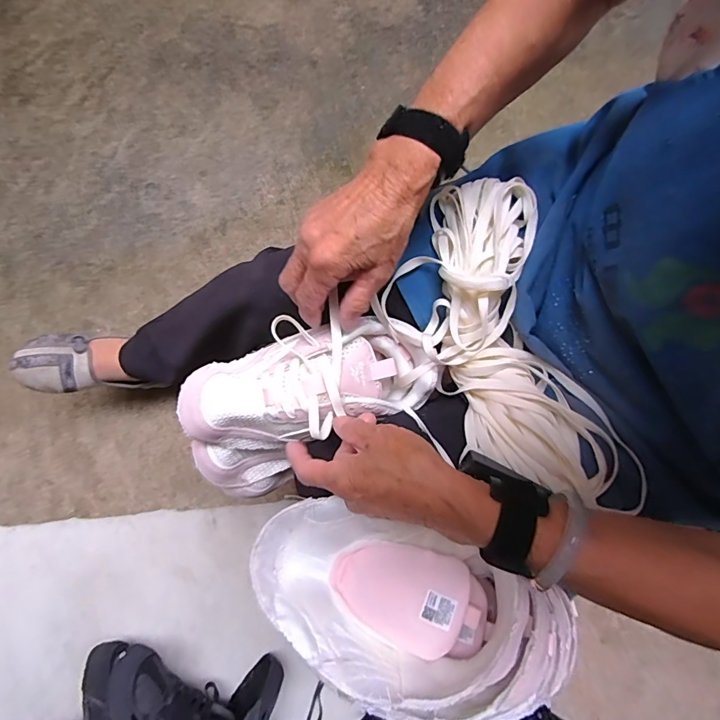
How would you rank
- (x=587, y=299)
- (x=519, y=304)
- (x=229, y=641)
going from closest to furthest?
(x=587, y=299) < (x=519, y=304) < (x=229, y=641)

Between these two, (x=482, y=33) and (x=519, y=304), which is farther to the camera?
(x=519, y=304)

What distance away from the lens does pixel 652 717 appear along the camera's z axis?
681 millimetres

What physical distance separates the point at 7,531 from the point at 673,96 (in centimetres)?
97.7

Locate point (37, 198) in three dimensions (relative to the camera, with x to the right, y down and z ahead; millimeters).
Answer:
(-602, -301, 809)

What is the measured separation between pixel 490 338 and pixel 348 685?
0.29 m

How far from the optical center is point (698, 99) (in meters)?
0.23

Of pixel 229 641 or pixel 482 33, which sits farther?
pixel 229 641

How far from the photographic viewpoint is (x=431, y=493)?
0.28 meters

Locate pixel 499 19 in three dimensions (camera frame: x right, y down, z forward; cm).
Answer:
(9.1, -22.3, 28.5)

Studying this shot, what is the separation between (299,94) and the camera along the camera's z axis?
0.85m

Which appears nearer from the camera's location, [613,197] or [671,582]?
[671,582]

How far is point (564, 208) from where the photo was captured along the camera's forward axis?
37.2cm

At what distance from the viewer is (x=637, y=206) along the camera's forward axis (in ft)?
0.90

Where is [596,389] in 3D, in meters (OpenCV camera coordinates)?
(0.197, 0.025, 0.365)

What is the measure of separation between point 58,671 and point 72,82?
3.423 feet

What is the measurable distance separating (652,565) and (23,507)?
0.86 metres

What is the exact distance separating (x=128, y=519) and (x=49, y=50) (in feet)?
3.01

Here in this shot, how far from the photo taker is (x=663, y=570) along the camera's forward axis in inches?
9.48

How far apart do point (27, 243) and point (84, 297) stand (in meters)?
0.16

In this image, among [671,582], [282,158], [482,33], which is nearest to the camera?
[671,582]

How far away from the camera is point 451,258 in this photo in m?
0.38

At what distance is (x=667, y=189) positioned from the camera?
248 mm
